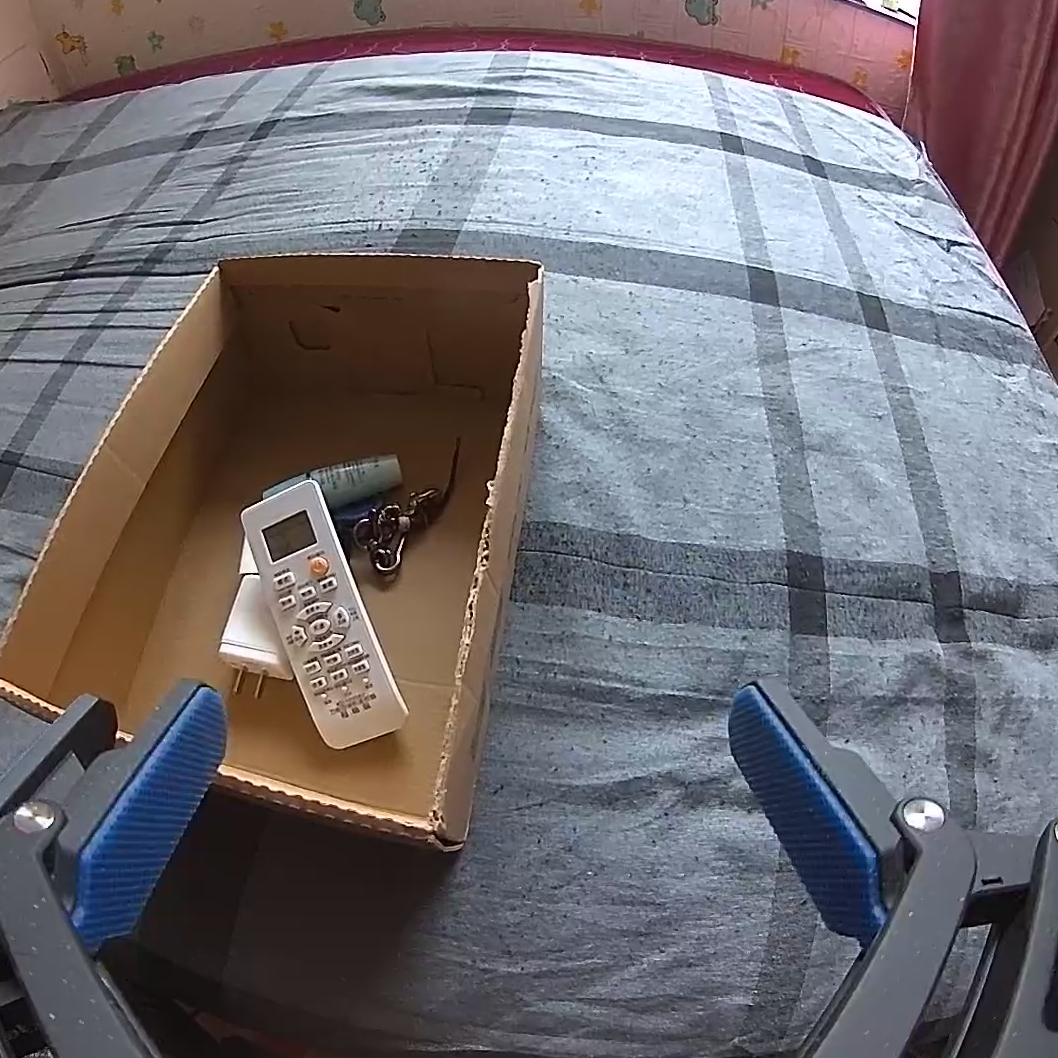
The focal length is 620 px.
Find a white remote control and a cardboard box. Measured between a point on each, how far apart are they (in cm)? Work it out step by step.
White remote control: at (340, 668), depth ≈ 29.2 cm
Cardboard box: at (295, 361), depth ≈ 42.3 cm
Gap in the image plane ≈ 19.6 cm
Depth gap = 42.3 − 29.2 = 13.1 cm
Distance = √(gap in the image plane² + depth gap²) = √(19.6² + 13.1²) = 23.6 cm
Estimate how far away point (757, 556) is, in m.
0.35
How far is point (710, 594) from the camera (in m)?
0.34
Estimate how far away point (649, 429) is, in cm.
40.3
